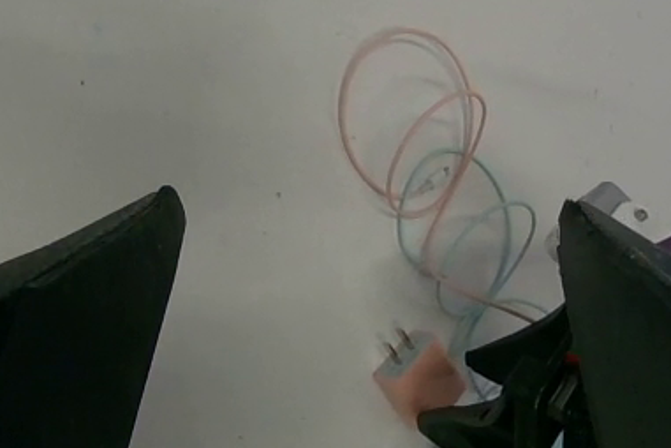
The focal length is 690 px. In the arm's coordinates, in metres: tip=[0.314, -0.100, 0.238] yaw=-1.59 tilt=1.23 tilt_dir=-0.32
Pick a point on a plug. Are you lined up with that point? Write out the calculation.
Plug: at (420, 380)
Where the gripper would land if lowered vertically: (67, 253)
Error right in the picture ≈ 0.211 m
Error up in the picture ≈ -0.067 m
Picture right, in the arm's axes = (cos(yaw), sin(yaw)) = (cos(-1.59), sin(-1.59)) = (-0.019, -1.000)
Picture up, in the arm's axes = (-sin(yaw), cos(yaw)) = (1.000, -0.019)
Move = error right × picture right + error up × picture up = 0.211 × (-0.019, -1.000) + (-0.067) × (1.000, -0.019) = (-0.071, -0.210) m
New position = tip + move = (0.314, -0.100) + (-0.071, -0.210) = (0.243, -0.310) m
Length of the move = √((-0.071)² + (-0.210)²) = 0.222 m
Lined up (within 0.02 m)? 0.222 ≥ 0.02, so no
